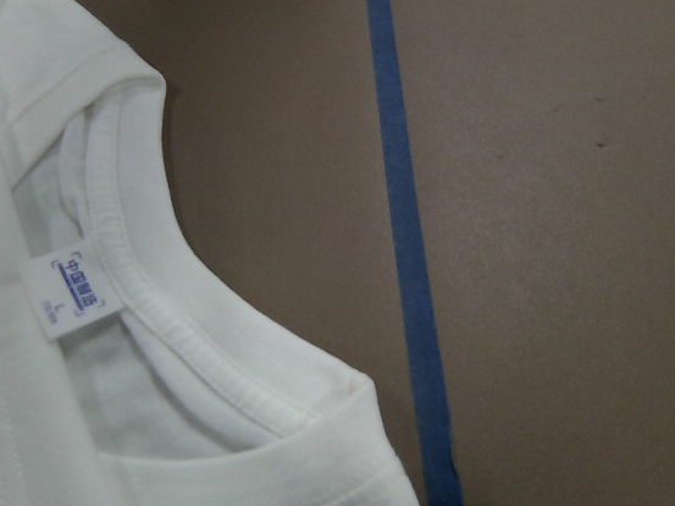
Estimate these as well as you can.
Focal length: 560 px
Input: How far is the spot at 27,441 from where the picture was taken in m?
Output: 0.157
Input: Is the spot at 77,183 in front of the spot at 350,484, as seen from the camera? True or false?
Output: false
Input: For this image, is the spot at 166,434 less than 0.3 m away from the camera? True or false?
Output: true
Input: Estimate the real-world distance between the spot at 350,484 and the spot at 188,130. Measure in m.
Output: 0.140
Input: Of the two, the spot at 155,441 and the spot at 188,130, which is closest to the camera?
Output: spot at 155,441
